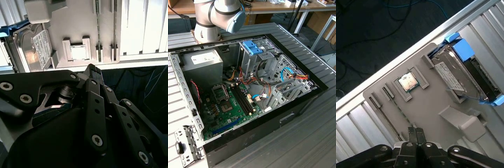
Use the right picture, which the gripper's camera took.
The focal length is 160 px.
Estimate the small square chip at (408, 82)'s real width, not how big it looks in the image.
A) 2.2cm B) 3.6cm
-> B
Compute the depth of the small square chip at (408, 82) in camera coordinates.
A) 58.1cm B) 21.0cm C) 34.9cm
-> C
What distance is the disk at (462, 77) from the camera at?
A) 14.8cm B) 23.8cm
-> B
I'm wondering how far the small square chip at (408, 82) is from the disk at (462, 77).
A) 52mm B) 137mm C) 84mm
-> B
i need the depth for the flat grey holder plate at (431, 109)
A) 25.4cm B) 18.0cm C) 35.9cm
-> C
